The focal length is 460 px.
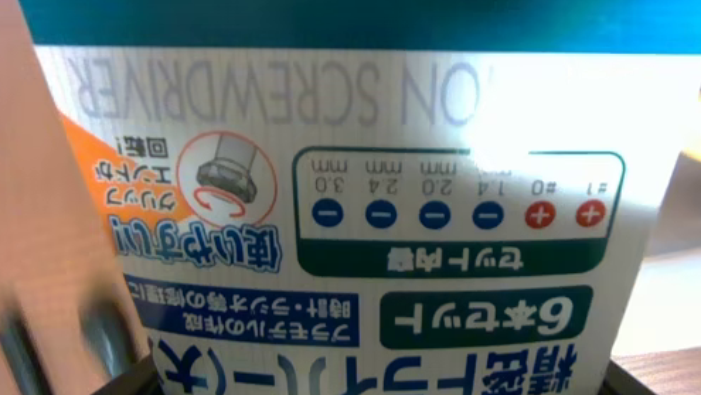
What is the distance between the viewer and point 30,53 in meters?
0.323

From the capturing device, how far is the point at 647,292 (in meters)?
0.258

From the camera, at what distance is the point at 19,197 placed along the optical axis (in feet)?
1.073

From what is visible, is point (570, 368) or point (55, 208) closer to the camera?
point (570, 368)

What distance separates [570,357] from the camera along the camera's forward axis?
0.063 meters

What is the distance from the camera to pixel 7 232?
329 mm

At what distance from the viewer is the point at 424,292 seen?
2.33 inches

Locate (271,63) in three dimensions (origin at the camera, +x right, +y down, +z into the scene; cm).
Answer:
(-0.8, -1.5, 5.1)

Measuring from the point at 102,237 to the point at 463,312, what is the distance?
0.313 m

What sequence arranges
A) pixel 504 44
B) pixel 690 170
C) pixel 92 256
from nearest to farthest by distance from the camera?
pixel 504 44
pixel 690 170
pixel 92 256

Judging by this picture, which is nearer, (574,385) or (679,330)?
(574,385)

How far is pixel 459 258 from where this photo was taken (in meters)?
0.057

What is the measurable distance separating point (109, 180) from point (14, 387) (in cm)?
36.2

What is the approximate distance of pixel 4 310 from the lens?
0.331 meters

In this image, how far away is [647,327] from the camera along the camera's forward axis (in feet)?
0.849

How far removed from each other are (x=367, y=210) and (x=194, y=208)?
0.021m

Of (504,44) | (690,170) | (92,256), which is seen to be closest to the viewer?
(504,44)

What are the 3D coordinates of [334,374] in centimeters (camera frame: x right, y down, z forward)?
(-0.2, 2.5, 6.5)

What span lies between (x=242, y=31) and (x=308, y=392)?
0.162ft

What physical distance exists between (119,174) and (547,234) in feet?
0.174

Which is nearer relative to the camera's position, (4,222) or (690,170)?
(690,170)

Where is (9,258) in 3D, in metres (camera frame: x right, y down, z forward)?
(-0.231, 0.041, 0.329)

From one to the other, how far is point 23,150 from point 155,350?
325 millimetres
